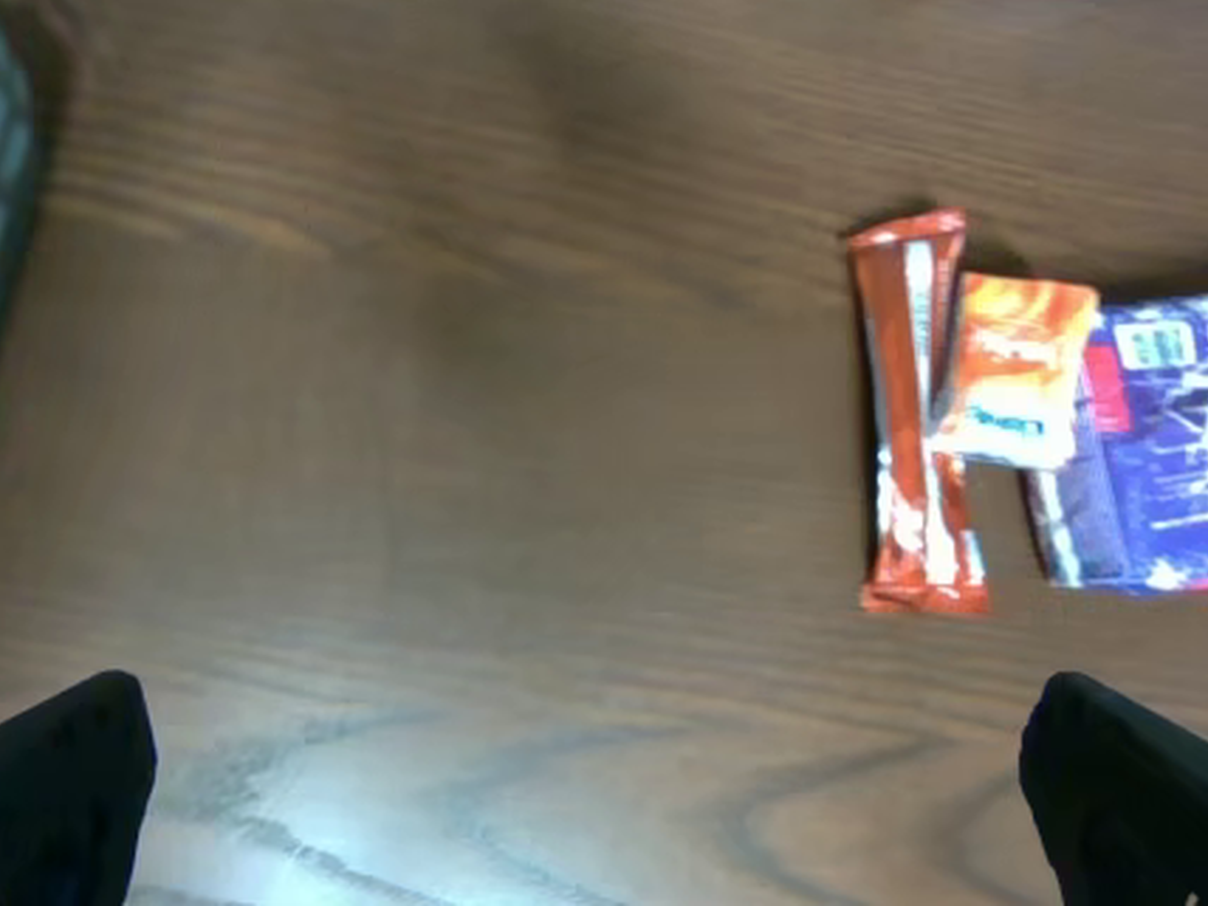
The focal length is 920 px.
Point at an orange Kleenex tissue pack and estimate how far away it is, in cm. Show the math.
Position in the image: (1006, 402)
Endpoints: (1000, 461), (1029, 280)
Span in pixels = √((1029 − 1000)² + (461 − 280)²) = 183 px
Physical span ≈ 7.5 cm
Distance = focal length × physical span ÷ span in pixels = 920 × 7.5 ÷ 183 = 37.7 cm
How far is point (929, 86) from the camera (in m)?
0.446
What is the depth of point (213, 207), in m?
0.386
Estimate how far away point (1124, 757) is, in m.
0.077
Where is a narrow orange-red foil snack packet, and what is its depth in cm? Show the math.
Position in the image: (904, 252)
Endpoints: (911, 219), (924, 608)
Span in pixels = √((924 − 911)² + (608 − 219)²) = 389 px
Physical span ≈ 17.0 cm
Distance = focal length × physical span ÷ span in pixels = 920 × 17.0 ÷ 389 = 40.2 cm
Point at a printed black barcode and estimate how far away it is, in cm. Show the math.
Position in the image: (1155, 345)
Endpoints: (1119, 345), (1195, 345)
Span in pixels = 1195 − 1119 = 76 px
Physical span ≈ 3.3 cm
Distance = focal length × physical span ÷ span in pixels = 920 × 3.3 ÷ 76 = 39.9 cm
